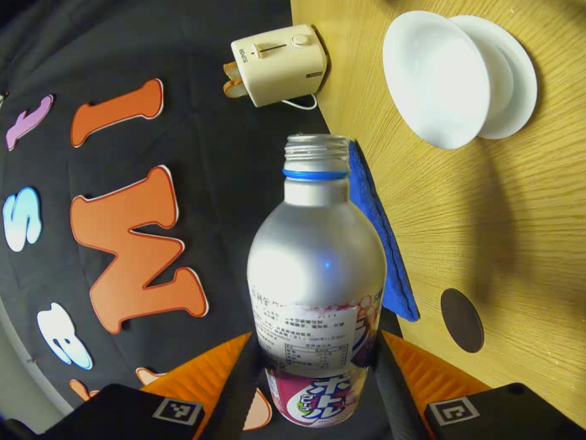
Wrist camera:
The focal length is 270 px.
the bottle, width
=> 2.1in.
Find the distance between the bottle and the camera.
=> 3.6in.
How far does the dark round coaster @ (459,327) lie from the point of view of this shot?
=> 9.6in.
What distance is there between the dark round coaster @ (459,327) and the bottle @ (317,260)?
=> 9.8in.
